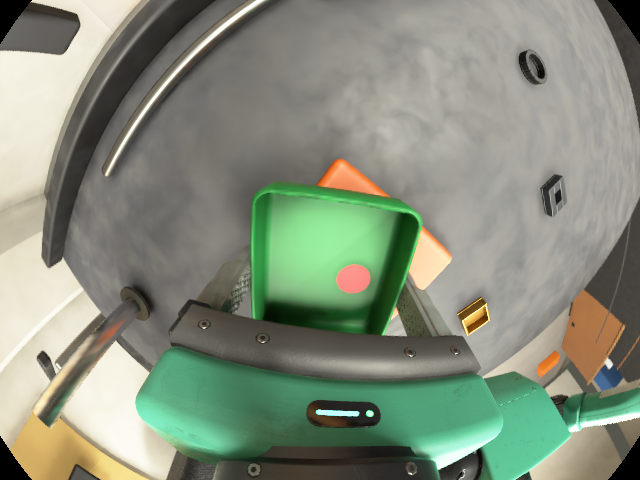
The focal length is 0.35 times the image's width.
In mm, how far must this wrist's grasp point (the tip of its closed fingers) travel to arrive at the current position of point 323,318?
54

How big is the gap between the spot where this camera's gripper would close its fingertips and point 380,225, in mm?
50

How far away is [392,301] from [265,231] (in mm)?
101

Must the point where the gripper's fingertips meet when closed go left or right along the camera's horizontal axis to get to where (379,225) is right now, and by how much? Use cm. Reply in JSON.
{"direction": "right", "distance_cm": 3.7}

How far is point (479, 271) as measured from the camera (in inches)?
7.38

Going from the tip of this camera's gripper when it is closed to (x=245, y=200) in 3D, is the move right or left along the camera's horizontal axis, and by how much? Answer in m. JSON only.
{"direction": "left", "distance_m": 0.063}

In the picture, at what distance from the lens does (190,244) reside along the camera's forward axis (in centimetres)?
18.4

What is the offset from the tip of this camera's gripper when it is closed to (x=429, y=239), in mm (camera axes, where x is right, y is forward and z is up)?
(81, 1, 22)

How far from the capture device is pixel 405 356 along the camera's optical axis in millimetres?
66

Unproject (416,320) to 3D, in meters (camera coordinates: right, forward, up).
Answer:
(0.054, 0.113, -0.045)

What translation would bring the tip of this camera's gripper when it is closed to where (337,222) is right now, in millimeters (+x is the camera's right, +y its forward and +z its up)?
(7, -7, 33)

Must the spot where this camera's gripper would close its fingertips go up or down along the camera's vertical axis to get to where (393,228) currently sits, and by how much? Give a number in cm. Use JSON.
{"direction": "up", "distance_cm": 2.9}

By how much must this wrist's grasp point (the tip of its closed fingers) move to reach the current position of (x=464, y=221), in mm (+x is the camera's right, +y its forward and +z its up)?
(121, 6, 37)

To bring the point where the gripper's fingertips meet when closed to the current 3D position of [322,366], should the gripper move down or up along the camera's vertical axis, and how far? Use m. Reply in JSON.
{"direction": "down", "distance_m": 0.016}

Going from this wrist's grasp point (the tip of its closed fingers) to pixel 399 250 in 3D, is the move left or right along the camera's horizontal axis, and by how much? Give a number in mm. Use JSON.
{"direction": "right", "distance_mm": 50}

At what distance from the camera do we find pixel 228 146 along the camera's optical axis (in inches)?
5.99

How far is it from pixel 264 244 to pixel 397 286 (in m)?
0.10

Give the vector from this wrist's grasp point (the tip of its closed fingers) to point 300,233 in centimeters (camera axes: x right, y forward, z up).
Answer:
(-1.9, -0.3, 2.6)

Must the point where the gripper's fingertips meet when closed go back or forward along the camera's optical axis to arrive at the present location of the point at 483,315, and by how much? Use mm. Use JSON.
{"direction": "forward", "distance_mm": 43}

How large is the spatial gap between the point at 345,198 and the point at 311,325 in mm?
119
